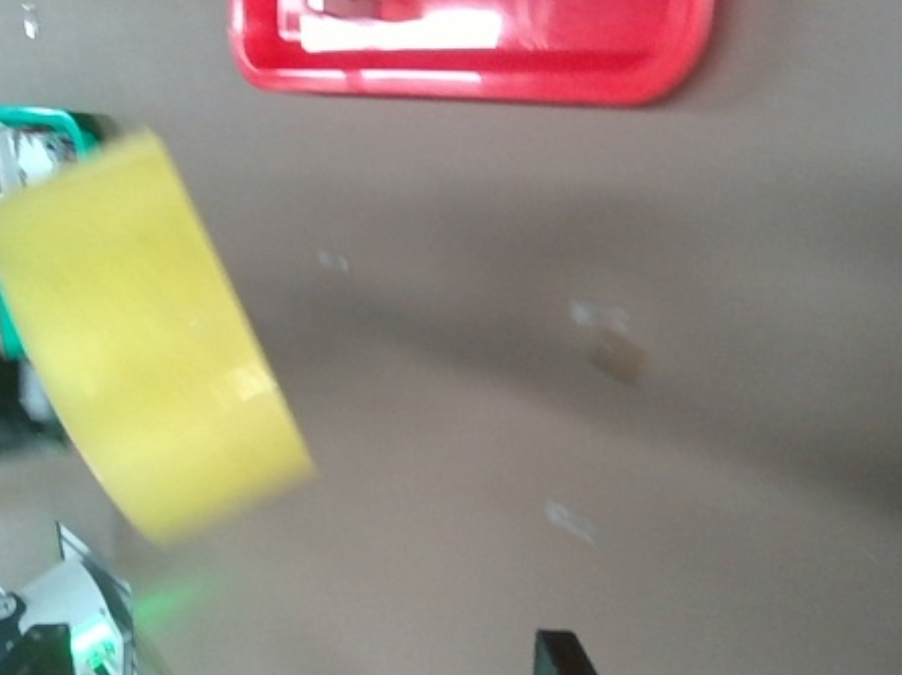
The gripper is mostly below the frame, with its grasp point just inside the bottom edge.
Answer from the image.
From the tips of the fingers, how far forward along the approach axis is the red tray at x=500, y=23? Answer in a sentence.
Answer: It's 28.5 centimeters.
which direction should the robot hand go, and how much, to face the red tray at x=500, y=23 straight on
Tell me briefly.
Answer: About 8.8 centimeters to the right and 21.2 centimeters up.
